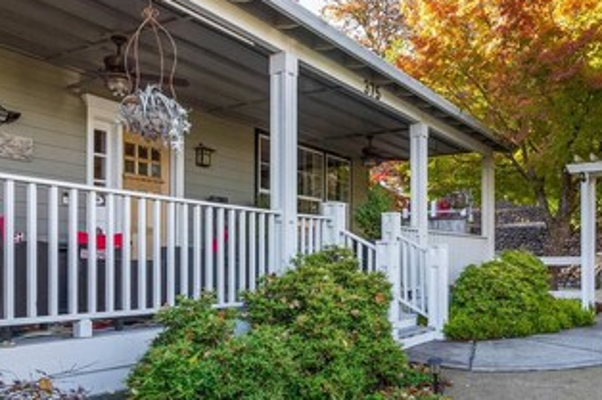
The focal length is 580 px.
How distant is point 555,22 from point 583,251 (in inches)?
135

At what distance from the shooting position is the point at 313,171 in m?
10.6

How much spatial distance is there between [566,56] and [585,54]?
303 millimetres

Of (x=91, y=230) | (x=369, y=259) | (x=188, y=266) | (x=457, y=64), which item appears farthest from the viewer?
(x=457, y=64)

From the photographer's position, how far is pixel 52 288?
3.67 m

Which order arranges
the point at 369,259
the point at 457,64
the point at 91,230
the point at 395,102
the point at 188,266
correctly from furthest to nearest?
1. the point at 457,64
2. the point at 395,102
3. the point at 369,259
4. the point at 188,266
5. the point at 91,230

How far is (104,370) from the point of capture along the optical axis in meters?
3.93

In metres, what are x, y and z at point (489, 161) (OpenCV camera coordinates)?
(3.34, -0.64, 10.47)

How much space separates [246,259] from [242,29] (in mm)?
2042

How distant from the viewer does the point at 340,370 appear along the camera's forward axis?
13.7 feet

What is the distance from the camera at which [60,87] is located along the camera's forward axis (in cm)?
675

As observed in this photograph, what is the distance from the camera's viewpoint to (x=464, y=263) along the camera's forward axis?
935 cm

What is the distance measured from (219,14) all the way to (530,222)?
543 inches

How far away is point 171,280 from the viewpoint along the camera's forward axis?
4575 millimetres

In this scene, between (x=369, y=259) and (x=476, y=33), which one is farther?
(x=476, y=33)

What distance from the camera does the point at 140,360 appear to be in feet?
12.5

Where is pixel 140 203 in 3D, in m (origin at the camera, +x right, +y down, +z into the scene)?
(-1.19, 0.04, 4.34)

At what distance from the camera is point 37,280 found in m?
3.70

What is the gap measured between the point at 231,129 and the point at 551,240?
5.99 m

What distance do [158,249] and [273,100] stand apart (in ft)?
6.64

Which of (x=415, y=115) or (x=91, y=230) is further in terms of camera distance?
(x=415, y=115)

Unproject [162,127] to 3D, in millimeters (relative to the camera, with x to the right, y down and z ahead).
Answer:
(-1062, -538, 4523)

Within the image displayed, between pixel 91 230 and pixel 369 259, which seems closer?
pixel 91 230
